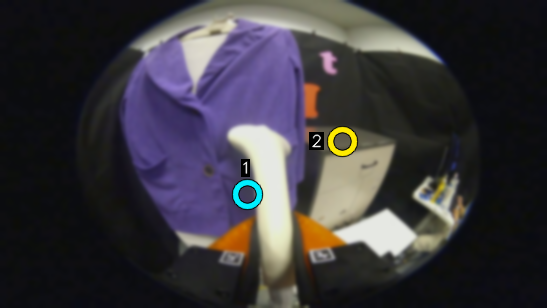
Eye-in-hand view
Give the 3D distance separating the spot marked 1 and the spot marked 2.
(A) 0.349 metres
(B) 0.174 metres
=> (A) 0.349 metres
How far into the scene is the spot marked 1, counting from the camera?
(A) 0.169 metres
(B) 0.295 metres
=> (B) 0.295 metres
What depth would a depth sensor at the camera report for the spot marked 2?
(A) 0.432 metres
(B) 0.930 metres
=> (A) 0.432 metres
